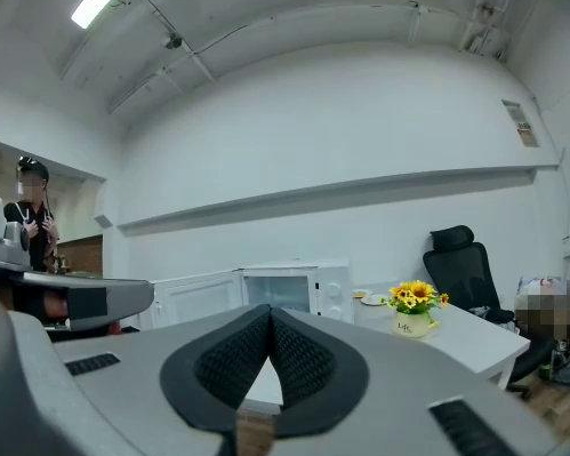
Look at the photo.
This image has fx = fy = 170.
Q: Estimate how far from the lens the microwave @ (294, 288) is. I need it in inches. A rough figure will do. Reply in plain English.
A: The estimated depth of the microwave @ (294, 288) from the camera is 34 in.
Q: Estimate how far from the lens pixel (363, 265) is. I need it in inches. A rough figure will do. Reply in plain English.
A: The estimated depth of pixel (363, 265) from the camera is 46 in.
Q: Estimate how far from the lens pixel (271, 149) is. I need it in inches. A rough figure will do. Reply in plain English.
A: The estimated depth of pixel (271, 149) from the camera is 50 in.
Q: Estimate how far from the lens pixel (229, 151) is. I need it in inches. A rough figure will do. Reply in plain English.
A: The estimated depth of pixel (229, 151) from the camera is 54 in.
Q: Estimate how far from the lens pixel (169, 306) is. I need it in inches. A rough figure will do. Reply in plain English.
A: The estimated depth of pixel (169, 306) from the camera is 16 in.
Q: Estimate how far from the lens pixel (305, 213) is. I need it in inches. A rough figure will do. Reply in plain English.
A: The estimated depth of pixel (305, 213) from the camera is 52 in.
